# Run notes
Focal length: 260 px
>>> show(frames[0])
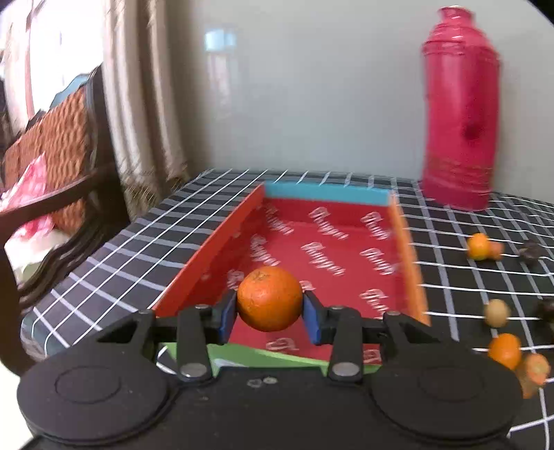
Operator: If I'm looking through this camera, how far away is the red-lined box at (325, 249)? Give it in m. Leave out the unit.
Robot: 0.292
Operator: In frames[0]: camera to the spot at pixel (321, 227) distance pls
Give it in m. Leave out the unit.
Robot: 0.333
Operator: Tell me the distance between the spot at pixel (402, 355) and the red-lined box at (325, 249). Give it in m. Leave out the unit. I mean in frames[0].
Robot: 0.232
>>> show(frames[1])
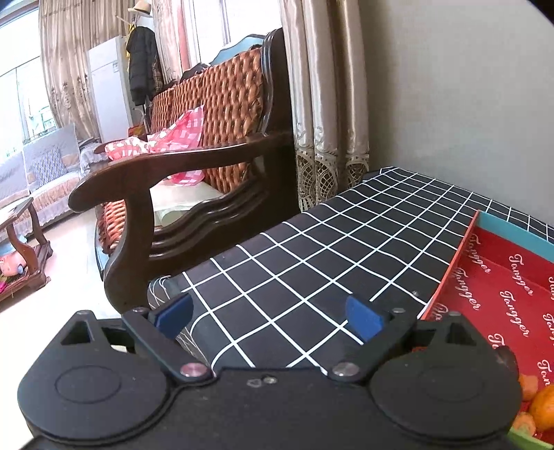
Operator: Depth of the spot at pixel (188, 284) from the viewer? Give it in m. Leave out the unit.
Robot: 0.278
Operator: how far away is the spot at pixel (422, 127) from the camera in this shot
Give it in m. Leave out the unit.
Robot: 0.478
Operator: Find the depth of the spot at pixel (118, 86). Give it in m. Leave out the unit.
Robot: 2.046
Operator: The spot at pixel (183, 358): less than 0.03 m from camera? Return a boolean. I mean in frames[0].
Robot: false
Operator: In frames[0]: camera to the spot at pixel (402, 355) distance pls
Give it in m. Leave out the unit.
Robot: 0.062
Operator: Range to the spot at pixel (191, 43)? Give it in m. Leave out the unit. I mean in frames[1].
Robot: 1.325
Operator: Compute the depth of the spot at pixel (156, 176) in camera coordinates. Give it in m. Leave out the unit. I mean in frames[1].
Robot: 0.498
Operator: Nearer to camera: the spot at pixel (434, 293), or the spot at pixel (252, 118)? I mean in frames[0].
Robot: spot at pixel (434, 293)
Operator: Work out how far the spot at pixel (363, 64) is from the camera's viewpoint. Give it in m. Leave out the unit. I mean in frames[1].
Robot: 0.465
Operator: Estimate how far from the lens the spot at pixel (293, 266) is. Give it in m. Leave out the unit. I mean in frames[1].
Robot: 0.288
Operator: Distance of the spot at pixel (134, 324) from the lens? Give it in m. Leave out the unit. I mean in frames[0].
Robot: 0.082
